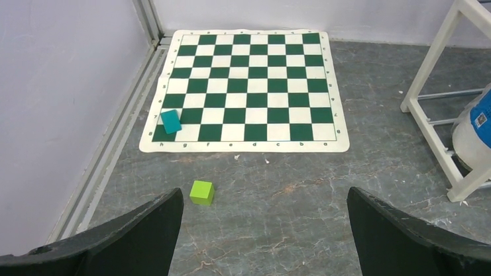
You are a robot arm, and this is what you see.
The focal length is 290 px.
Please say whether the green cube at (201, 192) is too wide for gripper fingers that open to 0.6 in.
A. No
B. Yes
B.

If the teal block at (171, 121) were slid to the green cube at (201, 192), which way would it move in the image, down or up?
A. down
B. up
A.

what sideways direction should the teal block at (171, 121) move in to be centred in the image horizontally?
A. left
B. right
B.

